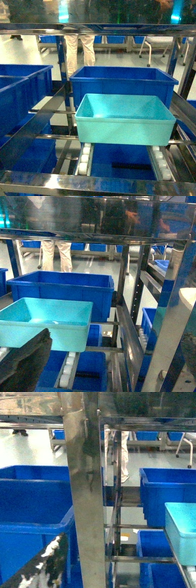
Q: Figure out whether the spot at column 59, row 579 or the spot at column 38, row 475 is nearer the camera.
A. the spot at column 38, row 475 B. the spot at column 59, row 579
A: B. the spot at column 59, row 579
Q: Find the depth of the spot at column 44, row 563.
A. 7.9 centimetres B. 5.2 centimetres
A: A. 7.9 centimetres
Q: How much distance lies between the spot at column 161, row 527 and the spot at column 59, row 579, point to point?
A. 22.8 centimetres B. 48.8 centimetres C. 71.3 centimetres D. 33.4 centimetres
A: C. 71.3 centimetres
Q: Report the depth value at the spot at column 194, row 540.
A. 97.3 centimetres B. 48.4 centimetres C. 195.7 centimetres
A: B. 48.4 centimetres
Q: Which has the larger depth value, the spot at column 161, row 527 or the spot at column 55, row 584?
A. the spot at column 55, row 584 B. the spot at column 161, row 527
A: B. the spot at column 161, row 527
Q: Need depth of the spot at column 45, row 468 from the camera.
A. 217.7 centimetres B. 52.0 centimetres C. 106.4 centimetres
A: C. 106.4 centimetres
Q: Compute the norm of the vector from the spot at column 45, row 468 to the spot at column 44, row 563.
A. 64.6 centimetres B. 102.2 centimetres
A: B. 102.2 centimetres
